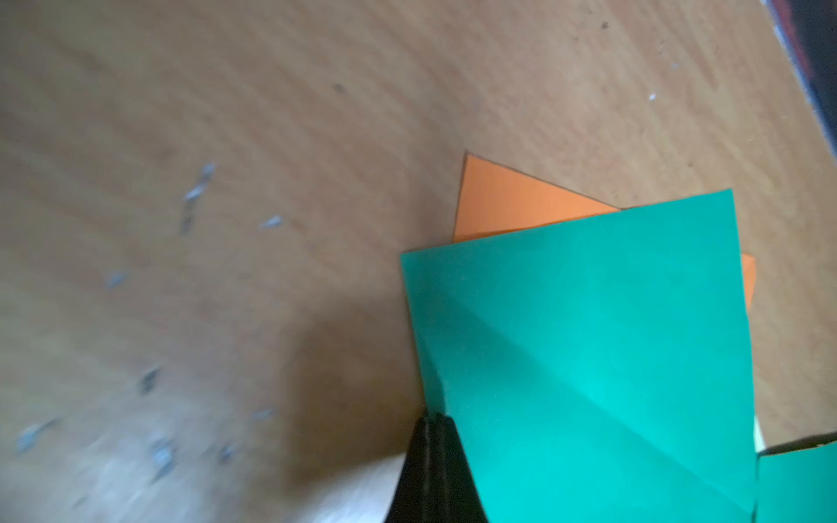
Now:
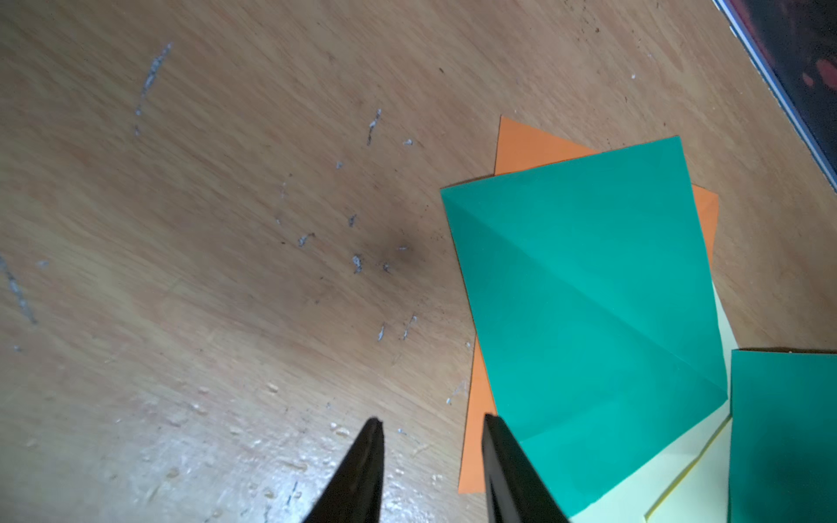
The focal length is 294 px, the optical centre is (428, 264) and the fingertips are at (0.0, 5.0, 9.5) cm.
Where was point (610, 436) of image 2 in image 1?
out of view
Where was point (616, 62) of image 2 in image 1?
[629, 75]
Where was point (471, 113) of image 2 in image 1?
[395, 162]
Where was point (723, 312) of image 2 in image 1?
[756, 417]
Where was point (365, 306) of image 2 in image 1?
out of view
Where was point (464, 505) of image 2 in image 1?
out of view
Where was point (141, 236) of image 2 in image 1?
out of view
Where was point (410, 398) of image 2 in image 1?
out of view
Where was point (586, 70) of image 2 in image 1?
[585, 87]
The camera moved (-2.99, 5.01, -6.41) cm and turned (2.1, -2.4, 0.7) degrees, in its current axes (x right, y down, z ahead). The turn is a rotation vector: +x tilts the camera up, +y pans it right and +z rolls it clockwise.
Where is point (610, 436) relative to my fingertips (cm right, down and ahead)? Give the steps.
Same point in image 1: out of view, so can't triangulate
Depth by eye ~ 18.7 cm
Right of the camera ~ 11.6 cm
Down from the camera ~ 10.2 cm
Offset = (right, down, depth) - fingertips = (11.6, 10.2, 18.7) - (0.0, 5.0, 9.5) = (11.6, 5.2, 9.2) cm
Between the fingers? no
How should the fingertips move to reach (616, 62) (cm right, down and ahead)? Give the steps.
Same point in image 1: (629, 75)
Lens distortion: small
With the camera's turn undone = (629, 75) rotated by (-2.1, 2.4, -0.7) degrees = (640, 82)
Shift in x = 640 - 616 = 24 px
Pixels from centre = 640 - 428 = 212 px
Depth = (focal length * move right - pixels from centre * move ahead) / shift = (294 * (-2.99) - 212 * (-6.41)) / 24 = (-879.06 - (-1358.92)) / 24 = 479.86 / 24 = 20.0 cm
Right of the camera ~ 12.7 cm
Down from the camera ~ -12.9 cm
Offset = (right, down, depth) - fingertips = (12.7, -12.9, 20.0) - (0.0, 5.0, 9.5) = (12.7, -17.9, 10.5) cm
Between the fingers? no
